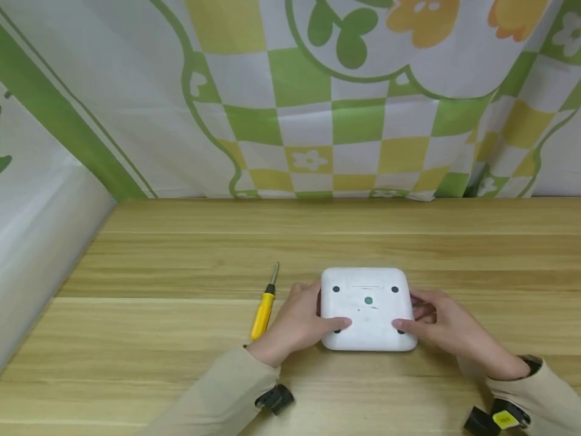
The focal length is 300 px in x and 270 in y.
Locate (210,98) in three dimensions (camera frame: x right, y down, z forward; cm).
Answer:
(-10.1, -17.1, 39.6)

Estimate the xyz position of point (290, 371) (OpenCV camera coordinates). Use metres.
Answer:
(0.001, 0.221, 0.390)

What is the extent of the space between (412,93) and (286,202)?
1.063 feet

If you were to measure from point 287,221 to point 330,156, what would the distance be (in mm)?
172

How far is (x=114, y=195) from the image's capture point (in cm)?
64.3

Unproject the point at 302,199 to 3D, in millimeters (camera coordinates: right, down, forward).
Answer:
(25, -42, 617)

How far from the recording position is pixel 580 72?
35.8cm

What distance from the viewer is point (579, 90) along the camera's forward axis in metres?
0.378

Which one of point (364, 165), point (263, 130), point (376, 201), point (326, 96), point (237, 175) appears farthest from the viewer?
point (376, 201)

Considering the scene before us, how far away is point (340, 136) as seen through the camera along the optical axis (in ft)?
1.416

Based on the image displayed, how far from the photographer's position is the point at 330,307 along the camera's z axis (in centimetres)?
41.7

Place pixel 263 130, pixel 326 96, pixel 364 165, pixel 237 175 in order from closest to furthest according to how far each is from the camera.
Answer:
pixel 326 96
pixel 263 130
pixel 364 165
pixel 237 175

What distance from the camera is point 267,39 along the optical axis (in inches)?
13.06

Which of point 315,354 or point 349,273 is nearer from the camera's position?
point 315,354

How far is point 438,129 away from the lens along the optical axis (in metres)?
0.415

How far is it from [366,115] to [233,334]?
1.257 feet

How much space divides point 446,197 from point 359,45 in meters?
0.391

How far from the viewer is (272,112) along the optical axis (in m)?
0.392

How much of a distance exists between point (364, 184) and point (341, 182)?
0.139 feet

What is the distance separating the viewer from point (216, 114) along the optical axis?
0.417 meters

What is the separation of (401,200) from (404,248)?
138 millimetres

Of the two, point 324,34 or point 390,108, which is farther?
point 390,108
